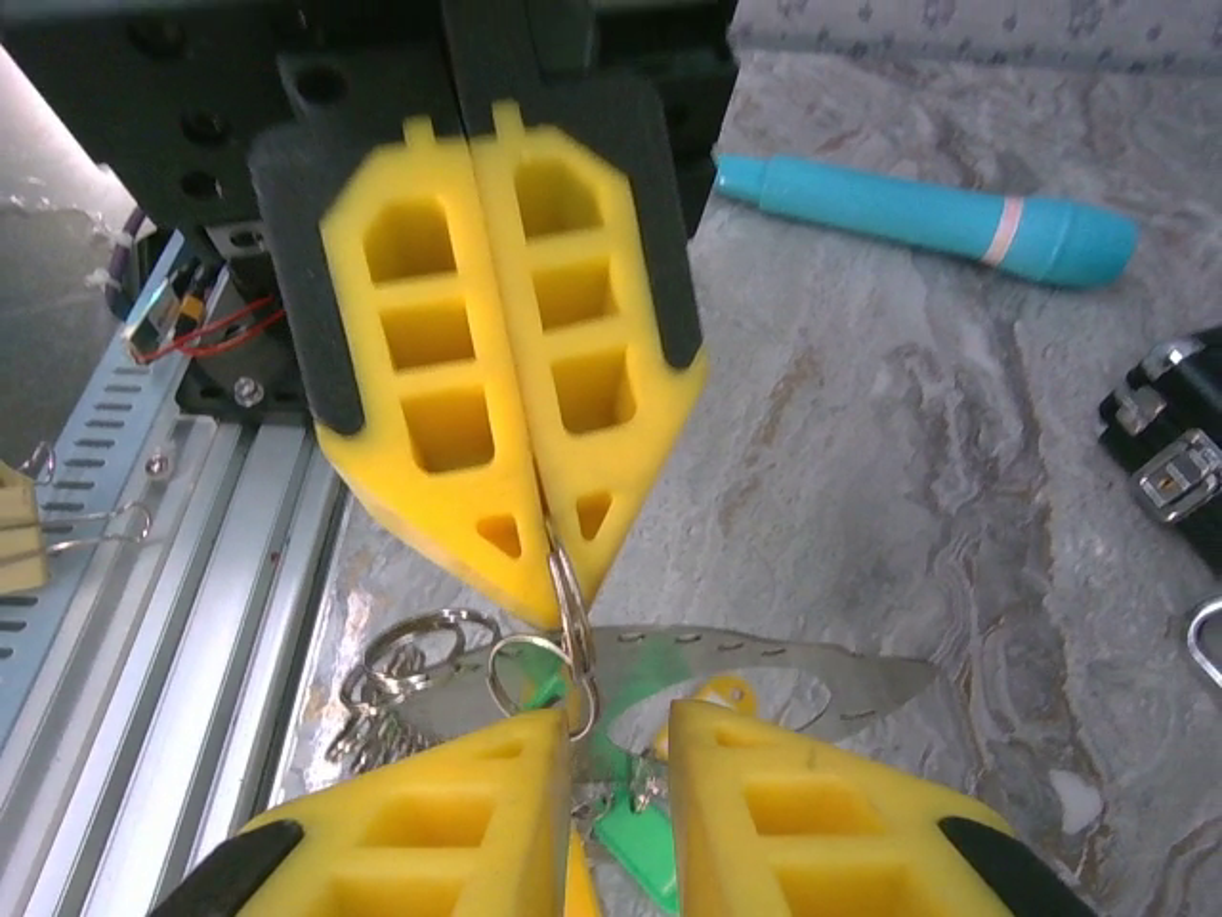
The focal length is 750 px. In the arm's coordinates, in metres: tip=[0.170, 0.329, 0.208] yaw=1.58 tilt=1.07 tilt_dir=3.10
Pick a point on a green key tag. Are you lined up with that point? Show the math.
Green key tag: at (638, 839)
Where the gripper would land, going straight down: (577, 895)
Gap right in the picture: about 0.020 m
Gap up in the picture: about 0.017 m
Picture right, in the arm's axes = (cos(yaw), sin(yaw)) = (cos(1.58), sin(1.58)) = (-0.009, 1.000)
Picture up, in the arm's axes = (-sin(yaw), cos(yaw)) = (-1.000, -0.009)
Move = gap right * picture right + gap up * picture up = 0.020 * (-0.009, 1.000) + 0.017 * (-1.000, -0.009) = (-0.017, 0.020) m
Target = tip + move = (0.170, 0.329) + (-0.017, 0.020) = (0.153, 0.349) m
Distance to move = sqrt((-0.017)^2 + 0.020^2) = 0.026 m
Lined up (within 0.02 m)? 0.026 >= 0.02, so no
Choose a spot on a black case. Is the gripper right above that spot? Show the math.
Black case: at (1159, 415)
Where the gripper would land, going straight down: (577, 895)
Gap right in the picture: about 0.252 m
Gap up in the picture: about 0.175 m
Picture right, in the arm's axes = (cos(yaw), sin(yaw)) = (cos(1.58), sin(1.58)) = (-0.009, 1.000)
Picture up, in the arm's axes = (-sin(yaw), cos(yaw)) = (-1.000, -0.009)
Move = gap right * picture right + gap up * picture up = 0.252 * (-0.009, 1.000) + 0.175 * (-1.000, -0.009) = (-0.177, 0.250) m
Target = tip + move = (0.170, 0.329) + (-0.177, 0.250) = (-0.007, 0.579) m
Distance to move = sqrt((-0.177)^2 + 0.250^2) = 0.306 m
Lined up (within 0.02 m)? 0.306 >= 0.02, so no
